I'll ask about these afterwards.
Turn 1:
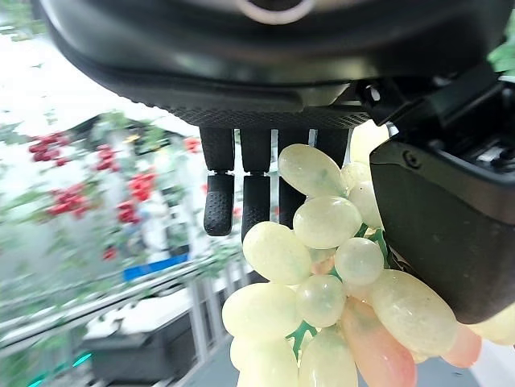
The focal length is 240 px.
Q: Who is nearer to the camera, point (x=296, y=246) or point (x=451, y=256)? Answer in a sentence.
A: Point (x=296, y=246) and point (x=451, y=256) differ in depth, and the closer of them is point (x=451, y=256).
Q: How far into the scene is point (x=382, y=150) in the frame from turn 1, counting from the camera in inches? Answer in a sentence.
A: Point (x=382, y=150) in the frame from turn 1 appears at a camera distance of 2.6 inches.
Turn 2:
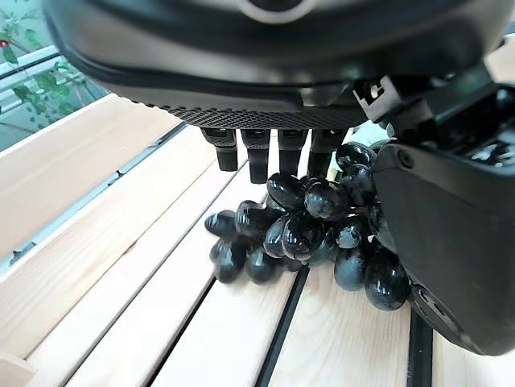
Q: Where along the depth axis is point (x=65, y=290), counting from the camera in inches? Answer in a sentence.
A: The scene depth at point (x=65, y=290) is 8.7 inches.
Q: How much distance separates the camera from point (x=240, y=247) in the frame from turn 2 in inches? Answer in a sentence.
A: The scene depth at point (x=240, y=247) in the frame from turn 2 is 6.8 inches.
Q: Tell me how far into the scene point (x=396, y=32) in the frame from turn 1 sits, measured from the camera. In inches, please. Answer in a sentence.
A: Relative to the camera, point (x=396, y=32) in the frame from turn 1 sits at a depth of 1.6 inches.
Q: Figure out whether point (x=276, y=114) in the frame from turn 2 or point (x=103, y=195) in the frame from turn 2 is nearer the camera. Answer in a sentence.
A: When point (x=103, y=195) in the frame from turn 2 and point (x=276, y=114) in the frame from turn 2 are compared by distance to the camera, the closer is point (x=276, y=114) in the frame from turn 2.
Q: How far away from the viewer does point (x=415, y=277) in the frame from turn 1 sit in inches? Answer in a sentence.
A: As far as I can tell, point (x=415, y=277) in the frame from turn 1 is 3.1 inches from the camera.
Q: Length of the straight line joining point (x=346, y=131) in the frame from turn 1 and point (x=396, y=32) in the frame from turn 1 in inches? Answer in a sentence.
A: The segment joining point (x=346, y=131) in the frame from turn 1 and point (x=396, y=32) in the frame from turn 1 has a length of 2.9 inches.
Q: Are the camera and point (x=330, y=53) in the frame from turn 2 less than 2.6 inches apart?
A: yes
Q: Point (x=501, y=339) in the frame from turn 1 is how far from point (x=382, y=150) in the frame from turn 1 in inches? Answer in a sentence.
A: Measured point to point, point (x=382, y=150) in the frame from turn 1 and point (x=501, y=339) in the frame from turn 1 are 3.2 inches apart.
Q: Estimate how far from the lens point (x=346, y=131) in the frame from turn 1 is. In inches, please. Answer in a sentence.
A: Relative to the camera, point (x=346, y=131) in the frame from turn 1 sits at a depth of 4.5 inches.
